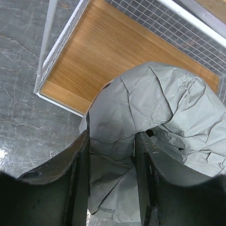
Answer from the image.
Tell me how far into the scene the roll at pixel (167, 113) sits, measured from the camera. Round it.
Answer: 13 centimetres.
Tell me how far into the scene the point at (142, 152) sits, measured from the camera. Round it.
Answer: 10 centimetres.
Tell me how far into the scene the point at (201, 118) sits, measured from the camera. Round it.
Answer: 14 centimetres.
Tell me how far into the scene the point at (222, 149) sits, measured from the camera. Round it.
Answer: 14 centimetres.
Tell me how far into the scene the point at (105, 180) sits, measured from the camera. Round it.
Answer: 13 centimetres.
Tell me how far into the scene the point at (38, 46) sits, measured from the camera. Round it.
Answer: 31 centimetres.
